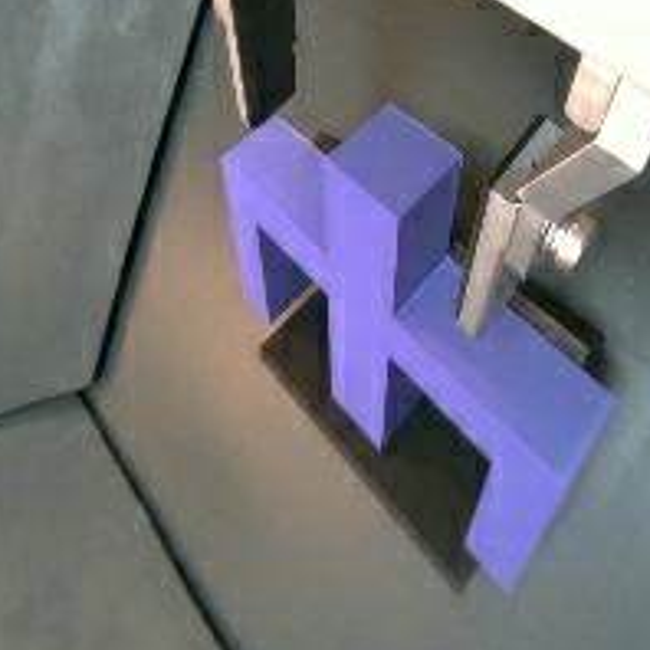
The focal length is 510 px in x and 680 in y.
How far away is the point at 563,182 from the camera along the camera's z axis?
90mm

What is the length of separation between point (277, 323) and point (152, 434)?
0.418 feet

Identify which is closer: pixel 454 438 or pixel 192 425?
pixel 454 438

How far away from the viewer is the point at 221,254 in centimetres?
31.3

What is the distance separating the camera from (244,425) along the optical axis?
1.003 feet

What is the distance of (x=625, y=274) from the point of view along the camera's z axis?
7.49 inches

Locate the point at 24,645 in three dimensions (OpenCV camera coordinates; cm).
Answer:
(-18.5, 14.8, 32.2)

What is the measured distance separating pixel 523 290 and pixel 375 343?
53 mm

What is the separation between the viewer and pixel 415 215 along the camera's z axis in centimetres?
14.6

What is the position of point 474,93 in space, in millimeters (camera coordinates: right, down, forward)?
(66, -77, 221)

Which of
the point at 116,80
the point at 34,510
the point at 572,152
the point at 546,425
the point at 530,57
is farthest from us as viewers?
the point at 34,510

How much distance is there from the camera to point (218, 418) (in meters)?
0.318

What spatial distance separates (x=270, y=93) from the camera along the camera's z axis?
0.164m

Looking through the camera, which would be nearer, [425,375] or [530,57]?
[425,375]

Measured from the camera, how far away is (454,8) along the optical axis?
0.737 feet

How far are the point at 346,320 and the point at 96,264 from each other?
23.4 centimetres

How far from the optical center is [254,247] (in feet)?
0.738

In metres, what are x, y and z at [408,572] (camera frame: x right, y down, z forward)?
(0.040, 0.089, 0.247)

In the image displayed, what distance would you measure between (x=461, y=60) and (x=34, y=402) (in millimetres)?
347

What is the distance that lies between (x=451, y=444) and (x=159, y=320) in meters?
0.215

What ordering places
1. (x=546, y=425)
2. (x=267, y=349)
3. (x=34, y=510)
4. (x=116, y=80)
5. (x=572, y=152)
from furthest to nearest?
(x=34, y=510)
(x=116, y=80)
(x=267, y=349)
(x=546, y=425)
(x=572, y=152)

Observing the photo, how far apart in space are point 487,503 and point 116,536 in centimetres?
26.9
